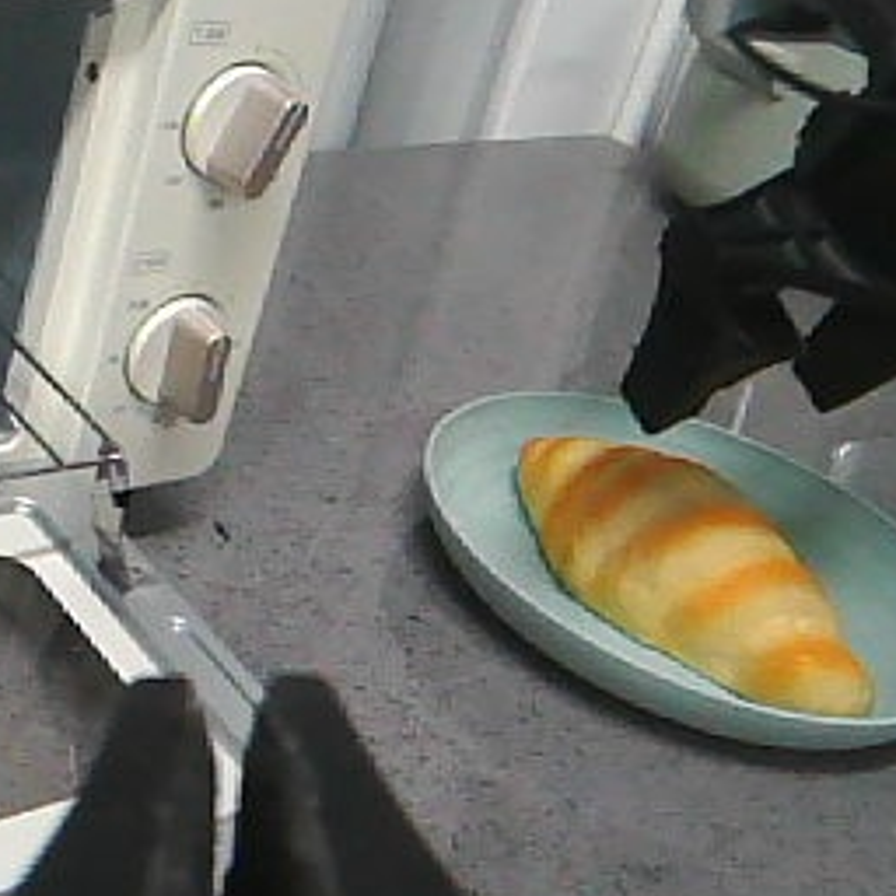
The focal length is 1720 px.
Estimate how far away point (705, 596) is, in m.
0.569
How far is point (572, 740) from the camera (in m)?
0.527
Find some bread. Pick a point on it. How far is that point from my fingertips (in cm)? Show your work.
Where the fingertips would meet: at (230, 802), depth ≈ 11.6 cm
Bread: at (649, 537), depth ≈ 58.9 cm
Forward = object depth − fingertip depth = 58.9 − 11.6 = 47.3 cm
Right of the fingertips ≈ 14.1 cm
Down from the fingertips ≈ 4.4 cm
Total distance = √(forward² + right² + down²) = √(47.3² + 14.1² + 4.4²) = 49.6 cm
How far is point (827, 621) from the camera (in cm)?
57.0
